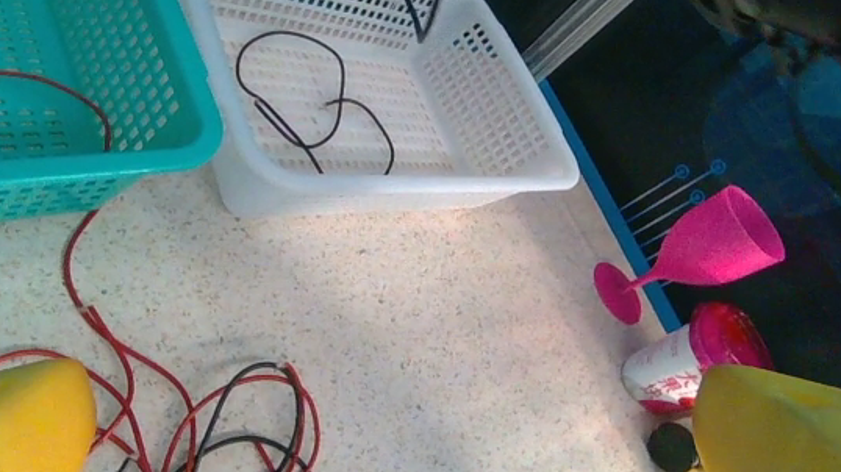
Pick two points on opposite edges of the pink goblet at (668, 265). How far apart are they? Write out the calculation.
Physical size: about 18.0 cm
Endpoints: (602, 299), (766, 217)
Apparent size = sqrt((766 - 602)^2 + (299 - 217)^2) = 183 px
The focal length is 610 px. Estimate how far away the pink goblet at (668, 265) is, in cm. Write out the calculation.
Depth = focal length * physical size / apparent size = 610 * 18.0 / 183 = 60.0 cm
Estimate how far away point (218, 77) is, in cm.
36.6
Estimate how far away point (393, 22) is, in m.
0.639
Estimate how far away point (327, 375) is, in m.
0.417
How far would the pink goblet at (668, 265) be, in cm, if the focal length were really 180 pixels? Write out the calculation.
Depth = focal length * physical size / apparent size = 180 * 18.0 / 183 = 17.7 cm
